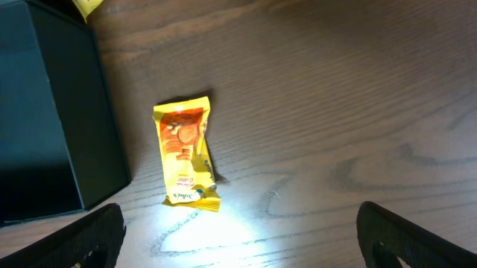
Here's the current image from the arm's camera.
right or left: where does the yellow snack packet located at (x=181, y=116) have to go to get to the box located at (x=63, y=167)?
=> left
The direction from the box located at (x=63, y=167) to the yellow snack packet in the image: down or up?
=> up
